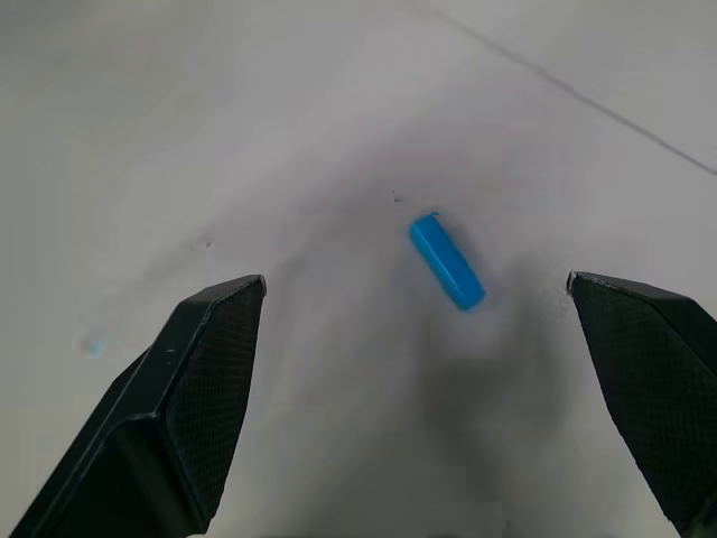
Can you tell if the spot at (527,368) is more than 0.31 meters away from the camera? No
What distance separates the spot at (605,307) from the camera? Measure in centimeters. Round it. About 9 centimeters
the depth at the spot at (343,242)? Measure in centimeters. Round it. About 15 centimeters
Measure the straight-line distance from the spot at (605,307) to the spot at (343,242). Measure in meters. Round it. About 0.09 meters
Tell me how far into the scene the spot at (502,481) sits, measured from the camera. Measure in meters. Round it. About 0.12 meters
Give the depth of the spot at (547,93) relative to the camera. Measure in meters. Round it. About 0.19 meters
